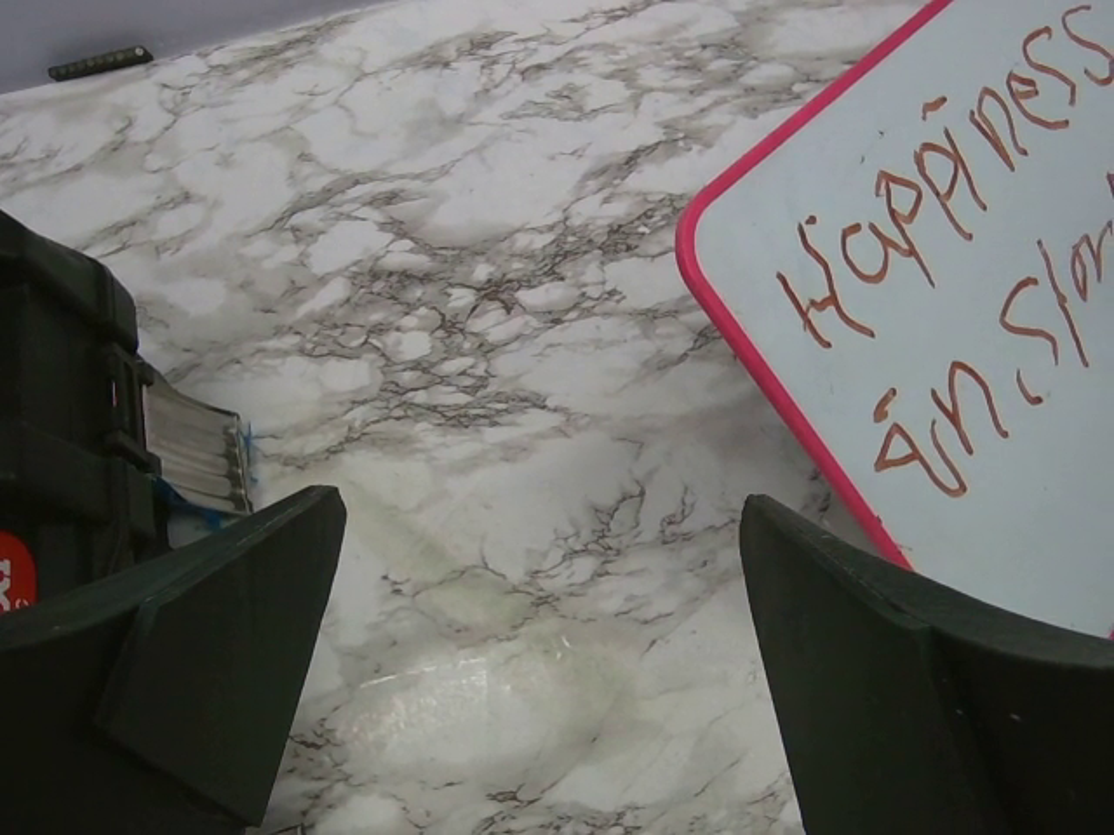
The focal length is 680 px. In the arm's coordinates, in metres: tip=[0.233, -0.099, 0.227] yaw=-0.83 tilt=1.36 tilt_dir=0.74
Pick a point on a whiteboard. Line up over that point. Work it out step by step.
Whiteboard: pixel (899, 260)
Going straight down, the gripper lands at: (562, 664)
Error right in the image ≈ 0.143 m
Error up in the image ≈ 0.135 m
Image right, in the arm's axes = (cos(yaw), sin(yaw)) = (cos(-0.83), sin(-0.83)) = (0.675, -0.738)
Image up, in the arm's axes = (-sin(yaw), cos(yaw)) = (0.738, 0.675)
Move = error right * image right + error up * image up = 0.143 * (0.675, -0.738) + 0.135 * (0.738, 0.675) = (0.196, -0.014) m
Goal = tip + move = (0.233, -0.099) + (0.196, -0.014) = (0.429, -0.113) m
Distance to move = sqrt(0.196^2 + (-0.014)^2) = 0.196 m
Lined up before the move (within 0.02 m)? 0.196 >= 0.02, so no
